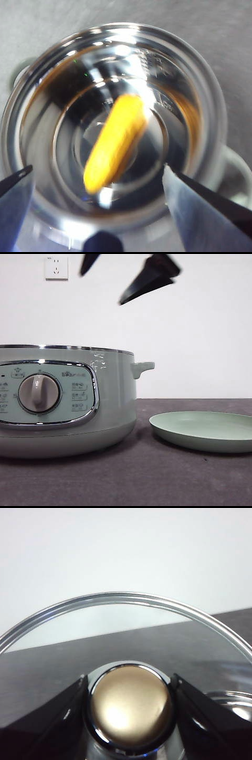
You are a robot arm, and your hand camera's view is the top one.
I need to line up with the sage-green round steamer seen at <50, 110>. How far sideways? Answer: 6.7 cm to the left
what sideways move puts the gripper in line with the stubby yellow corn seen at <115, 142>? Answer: 1.9 cm to the right
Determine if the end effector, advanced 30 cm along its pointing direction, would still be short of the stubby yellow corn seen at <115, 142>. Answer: no
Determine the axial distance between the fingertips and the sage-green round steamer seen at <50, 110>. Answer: approx. 19.9 cm
